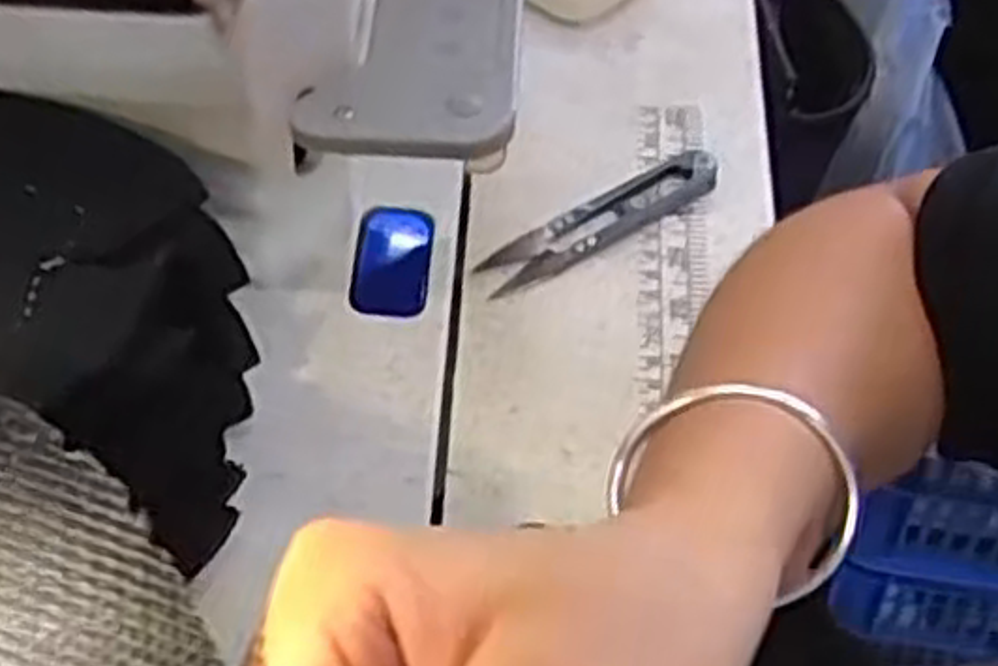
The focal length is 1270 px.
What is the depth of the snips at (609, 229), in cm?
48.8
